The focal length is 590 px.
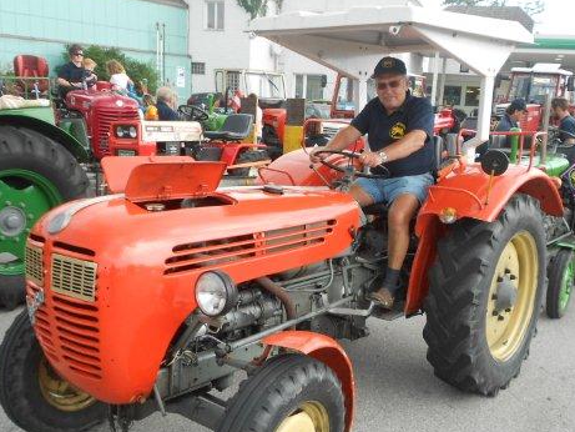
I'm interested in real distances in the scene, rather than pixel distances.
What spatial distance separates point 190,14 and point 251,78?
1658 centimetres

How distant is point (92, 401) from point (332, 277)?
4.13 feet

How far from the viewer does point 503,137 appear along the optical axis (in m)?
5.92

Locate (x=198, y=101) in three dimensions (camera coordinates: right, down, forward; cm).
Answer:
(-266, -344, 1815)

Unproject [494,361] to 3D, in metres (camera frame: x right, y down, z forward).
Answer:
(1.15, 0.80, 3.13)

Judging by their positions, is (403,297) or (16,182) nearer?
(403,297)

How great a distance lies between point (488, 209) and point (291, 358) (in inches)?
56.0

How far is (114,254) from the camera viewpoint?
1890 millimetres

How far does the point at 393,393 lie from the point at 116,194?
1831 millimetres

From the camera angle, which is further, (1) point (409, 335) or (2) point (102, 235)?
(1) point (409, 335)

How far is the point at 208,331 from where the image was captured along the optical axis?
7.24 ft

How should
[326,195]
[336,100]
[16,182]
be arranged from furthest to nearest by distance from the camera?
[336,100]
[16,182]
[326,195]

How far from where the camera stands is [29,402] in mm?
2520

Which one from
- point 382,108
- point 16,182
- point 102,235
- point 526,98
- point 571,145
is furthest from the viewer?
point 526,98

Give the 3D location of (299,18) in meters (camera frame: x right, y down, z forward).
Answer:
(0.08, -1.13, 3.43)

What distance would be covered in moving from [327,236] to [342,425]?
846 mm

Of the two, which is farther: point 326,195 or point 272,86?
point 272,86

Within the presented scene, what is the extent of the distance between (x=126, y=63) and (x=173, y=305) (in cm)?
2450

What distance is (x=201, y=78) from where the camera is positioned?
28292 mm

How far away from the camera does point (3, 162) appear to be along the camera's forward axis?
169 inches

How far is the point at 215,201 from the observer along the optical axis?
2472 mm

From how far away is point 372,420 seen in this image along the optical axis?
9.64 ft

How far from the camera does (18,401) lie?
98.0 inches
